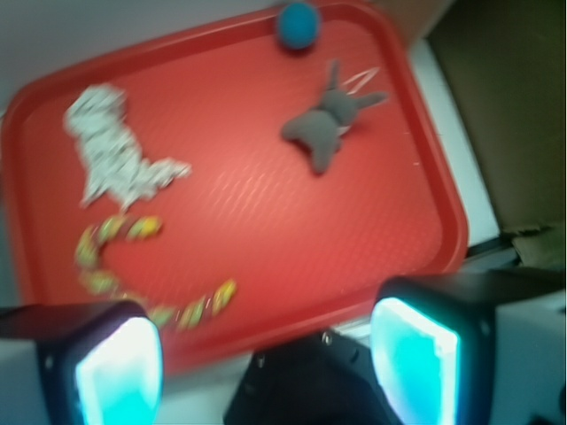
Q: Could you check which is nearer to the camera, point (539, 201) or point (58, 73)?
A: point (539, 201)
Q: the depth at point (528, 12)? Report lengths in centimeters. A rough figure will do. Write numbers in words.
A: nineteen centimetres
Q: Range to point (33, 266)? Report lengths in centimeters. A rough figure will do. Write numbers in words.
A: twenty-seven centimetres
Q: How far is it from point (319, 373) over to point (33, 266)? Report lengths in centimeters. A rough figure will do. Write numbers in words.
A: twenty-nine centimetres
Q: How far away does point (426, 69) sit from the point where this was shot? Report lengths in centimeters. A rough figure will do. Write numbers in words.
A: thirty centimetres
Q: Let me know the depth of point (22, 245). Report lengths in centimeters. A rough figure will do. Write numbers in words.
A: twenty-seven centimetres
